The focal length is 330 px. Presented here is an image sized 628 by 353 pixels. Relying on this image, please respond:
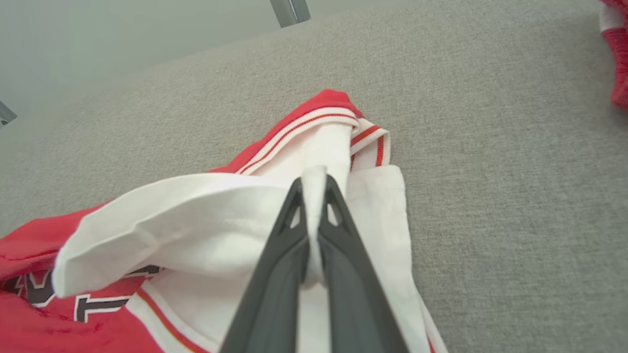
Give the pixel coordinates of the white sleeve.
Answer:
(196, 227)

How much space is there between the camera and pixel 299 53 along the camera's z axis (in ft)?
1.040

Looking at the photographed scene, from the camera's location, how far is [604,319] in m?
0.123

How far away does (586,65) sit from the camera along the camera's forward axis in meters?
0.196

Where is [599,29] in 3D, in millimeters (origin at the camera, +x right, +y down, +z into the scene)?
(192, -99, 214)

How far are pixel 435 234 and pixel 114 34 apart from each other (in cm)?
89.6

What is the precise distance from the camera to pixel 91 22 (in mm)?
736

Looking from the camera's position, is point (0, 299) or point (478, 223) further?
point (0, 299)

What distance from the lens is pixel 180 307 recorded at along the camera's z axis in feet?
0.540

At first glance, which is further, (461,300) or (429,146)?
(429,146)

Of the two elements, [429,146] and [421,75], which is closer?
[429,146]

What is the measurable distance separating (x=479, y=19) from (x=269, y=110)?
18.7cm

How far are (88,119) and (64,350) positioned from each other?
301mm

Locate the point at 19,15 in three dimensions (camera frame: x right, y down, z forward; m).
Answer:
(-0.725, -0.396, 0.728)

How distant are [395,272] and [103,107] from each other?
1.355 ft

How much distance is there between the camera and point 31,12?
0.722m

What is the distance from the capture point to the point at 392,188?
0.576ft

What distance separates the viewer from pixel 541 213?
5.94 inches
